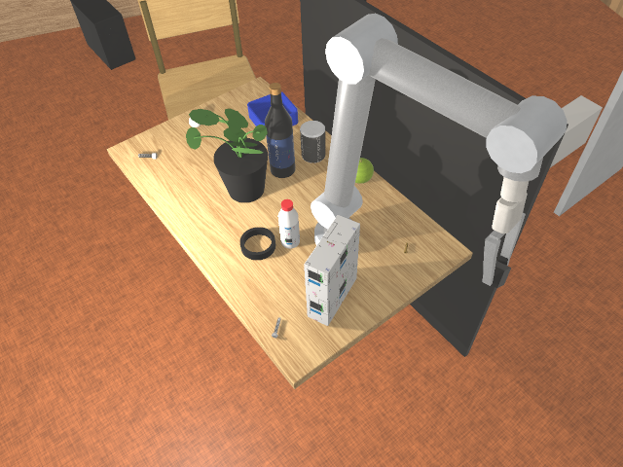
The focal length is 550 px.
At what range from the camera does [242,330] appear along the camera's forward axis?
229.4cm

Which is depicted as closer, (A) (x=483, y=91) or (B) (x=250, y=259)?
(A) (x=483, y=91)

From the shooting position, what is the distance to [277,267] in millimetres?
1442

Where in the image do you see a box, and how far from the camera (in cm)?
(332, 269), 117.6 cm

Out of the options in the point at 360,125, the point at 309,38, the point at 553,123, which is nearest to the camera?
the point at 553,123

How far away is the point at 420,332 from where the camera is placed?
2267 millimetres

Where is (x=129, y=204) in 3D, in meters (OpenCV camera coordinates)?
(-0.900, -0.142, 2.744)

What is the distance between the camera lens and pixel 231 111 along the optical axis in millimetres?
1445

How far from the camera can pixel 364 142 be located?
78.26 inches

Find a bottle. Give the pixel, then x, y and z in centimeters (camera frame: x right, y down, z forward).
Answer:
(288, 225), at (-5.8, -2.1, 140.0)

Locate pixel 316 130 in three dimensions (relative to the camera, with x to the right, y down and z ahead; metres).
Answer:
(0.015, -0.297, 1.601)

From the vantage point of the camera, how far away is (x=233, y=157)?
1508mm

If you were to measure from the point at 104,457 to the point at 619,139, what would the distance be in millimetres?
2474

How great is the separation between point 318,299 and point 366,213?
15.08 inches

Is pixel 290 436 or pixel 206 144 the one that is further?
pixel 290 436

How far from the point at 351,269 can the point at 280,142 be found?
43.2cm

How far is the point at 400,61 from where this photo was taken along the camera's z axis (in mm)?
939

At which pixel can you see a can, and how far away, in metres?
(312, 141), 1.602 metres

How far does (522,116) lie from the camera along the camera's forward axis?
87.0cm

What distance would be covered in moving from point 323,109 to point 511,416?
4.407 ft
